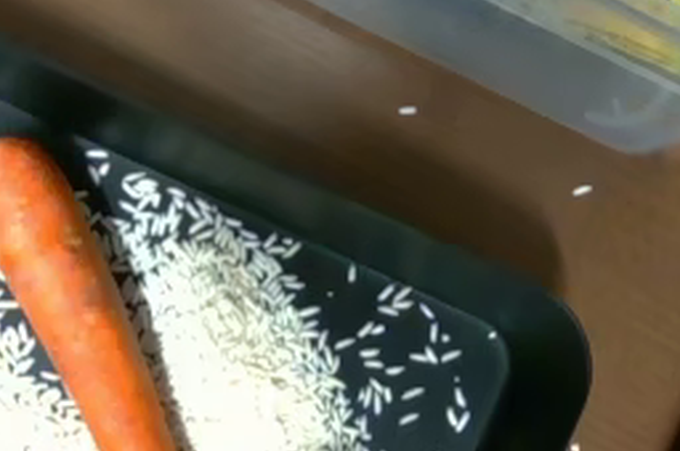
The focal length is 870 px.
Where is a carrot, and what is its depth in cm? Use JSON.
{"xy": [25, 205], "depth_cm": 24.0}
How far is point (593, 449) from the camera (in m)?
0.286
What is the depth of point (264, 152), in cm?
27.7
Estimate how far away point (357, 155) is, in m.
0.279
